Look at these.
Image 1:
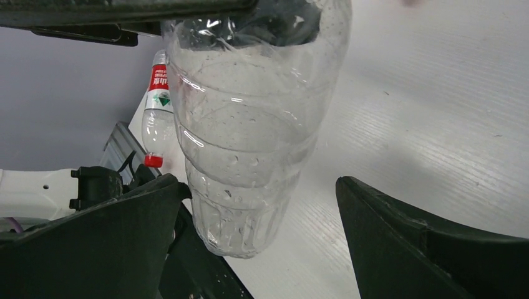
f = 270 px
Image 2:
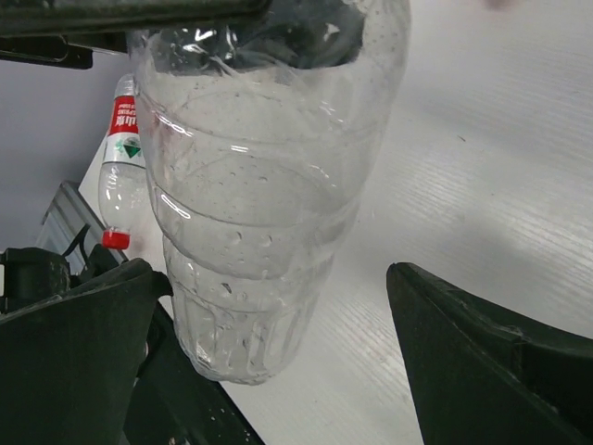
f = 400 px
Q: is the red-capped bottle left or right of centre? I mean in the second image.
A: left
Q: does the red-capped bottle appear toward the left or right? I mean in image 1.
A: left
